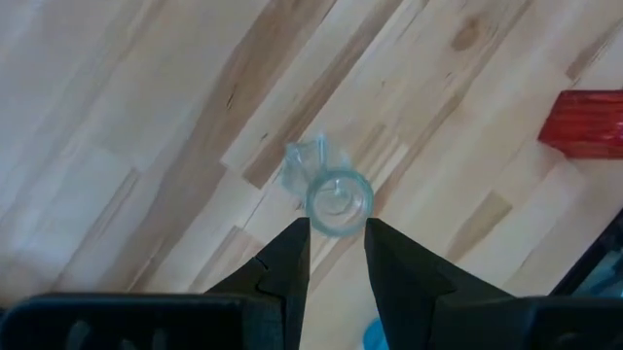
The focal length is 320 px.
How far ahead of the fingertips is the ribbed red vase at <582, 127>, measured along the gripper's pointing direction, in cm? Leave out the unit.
17.3
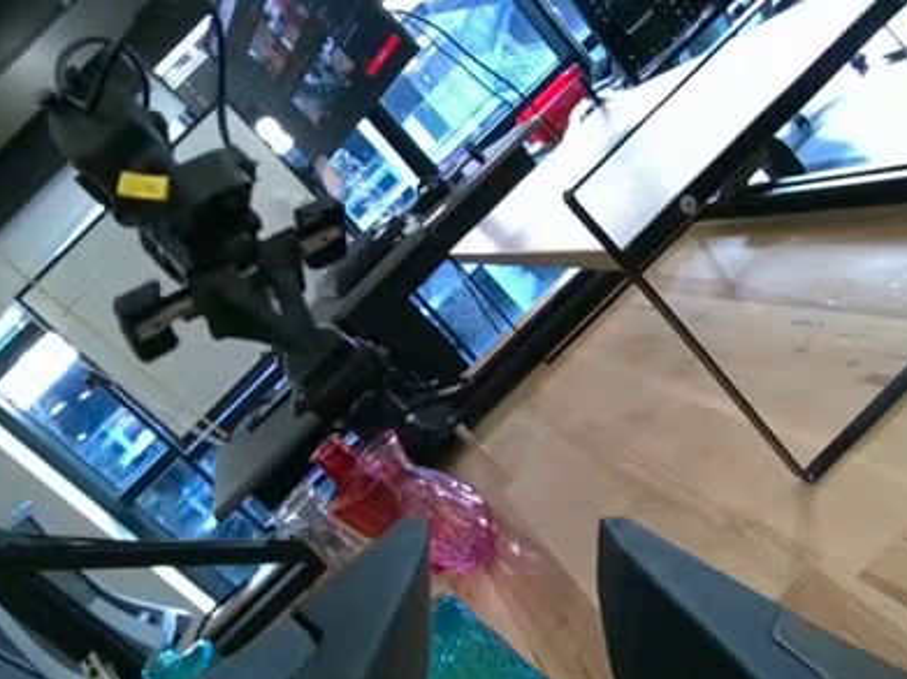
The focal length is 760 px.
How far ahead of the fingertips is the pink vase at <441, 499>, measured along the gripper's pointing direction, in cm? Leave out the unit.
39.6
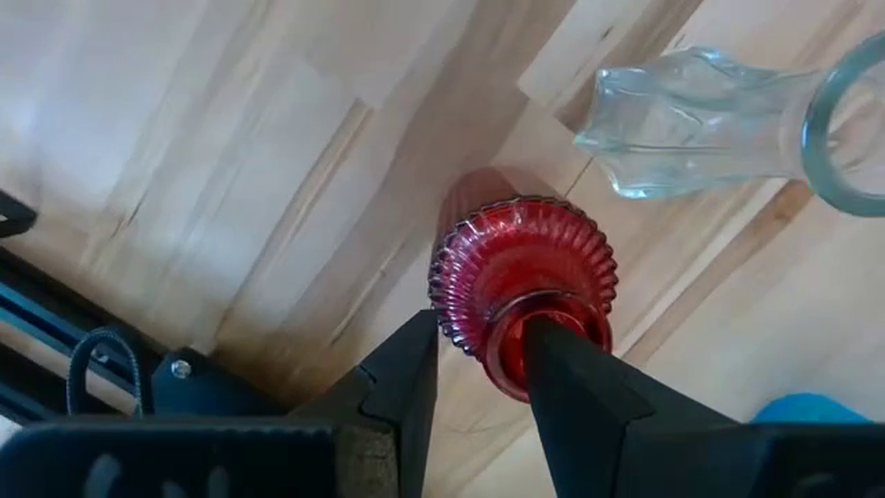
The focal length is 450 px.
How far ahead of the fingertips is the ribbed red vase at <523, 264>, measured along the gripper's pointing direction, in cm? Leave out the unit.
1.3
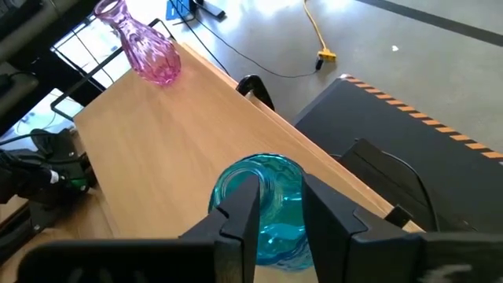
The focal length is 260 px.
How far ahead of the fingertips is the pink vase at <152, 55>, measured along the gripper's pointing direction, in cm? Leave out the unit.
23.5
